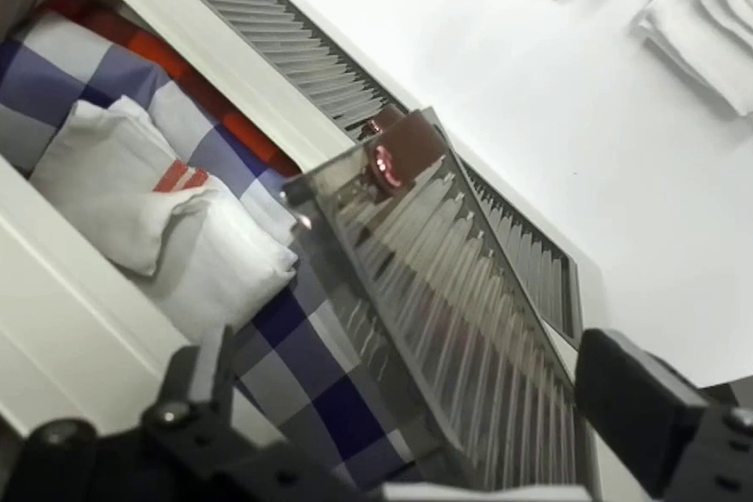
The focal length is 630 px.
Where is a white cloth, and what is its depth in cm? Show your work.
Position in the image: (171, 227)
Endpoints: (64, 124), (256, 311)
Size in pixels = √((256 - 64)² + (311 - 124)²) = 268 px
Real size ≈ 17.0 cm
Depth = focal length · real size / size in pixels = 630 · 17.0 / 268 = 40.0 cm
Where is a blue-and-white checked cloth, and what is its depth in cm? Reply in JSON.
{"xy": [312, 389], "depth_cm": 42.3}
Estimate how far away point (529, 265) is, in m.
0.501
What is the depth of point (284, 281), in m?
0.408
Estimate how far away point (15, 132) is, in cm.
40.8
